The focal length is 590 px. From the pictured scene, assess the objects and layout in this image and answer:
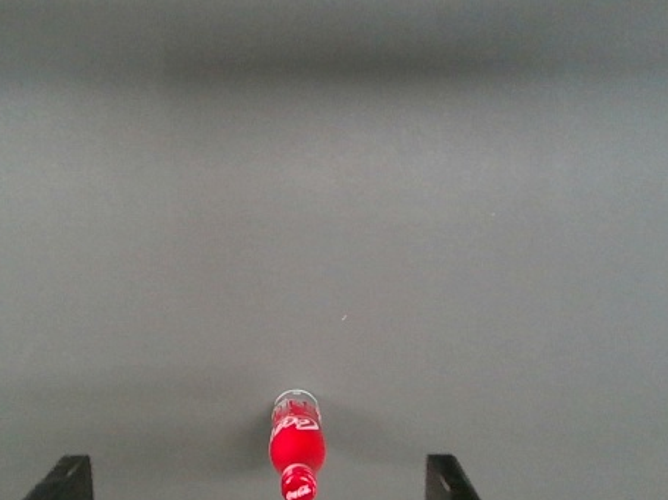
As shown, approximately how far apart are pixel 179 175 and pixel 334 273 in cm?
19.5

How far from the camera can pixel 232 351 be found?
2.050ft

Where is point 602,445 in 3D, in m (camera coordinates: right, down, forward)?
(0.295, 0.216, 0.665)

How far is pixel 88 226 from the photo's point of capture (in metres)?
0.603

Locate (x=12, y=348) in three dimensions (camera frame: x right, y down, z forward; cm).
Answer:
(-34.7, 10.6, 60.6)

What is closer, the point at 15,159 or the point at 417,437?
the point at 15,159

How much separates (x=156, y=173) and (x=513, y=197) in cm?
37.8

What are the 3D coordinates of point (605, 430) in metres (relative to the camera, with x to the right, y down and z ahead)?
(0.297, 0.199, 0.664)

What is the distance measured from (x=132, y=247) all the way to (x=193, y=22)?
0.792ft

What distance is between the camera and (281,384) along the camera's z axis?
2.071 feet

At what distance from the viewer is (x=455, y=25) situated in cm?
61.9

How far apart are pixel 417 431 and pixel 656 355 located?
0.887 ft

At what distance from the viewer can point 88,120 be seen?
59.7 cm

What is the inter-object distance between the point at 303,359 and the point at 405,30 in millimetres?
364

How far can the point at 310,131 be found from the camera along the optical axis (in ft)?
2.024

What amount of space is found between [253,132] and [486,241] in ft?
0.898

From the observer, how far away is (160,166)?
0.607m

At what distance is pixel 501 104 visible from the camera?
628 mm

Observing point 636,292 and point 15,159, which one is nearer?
point 15,159

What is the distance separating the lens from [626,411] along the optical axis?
66.3 cm
